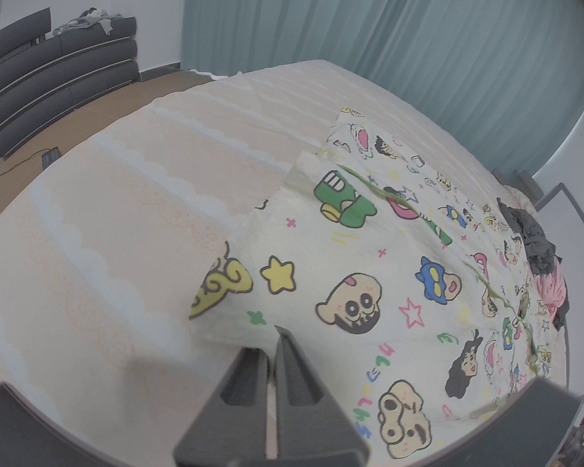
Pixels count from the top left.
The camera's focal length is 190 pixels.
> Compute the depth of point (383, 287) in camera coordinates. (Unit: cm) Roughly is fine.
Point (383, 287) sits about 12 cm away.
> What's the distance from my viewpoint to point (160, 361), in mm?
The camera is 65 mm from point (160, 361).
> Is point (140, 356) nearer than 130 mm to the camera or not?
yes
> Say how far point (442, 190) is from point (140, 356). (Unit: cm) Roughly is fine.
About 42 cm apart.
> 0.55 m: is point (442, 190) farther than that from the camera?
no
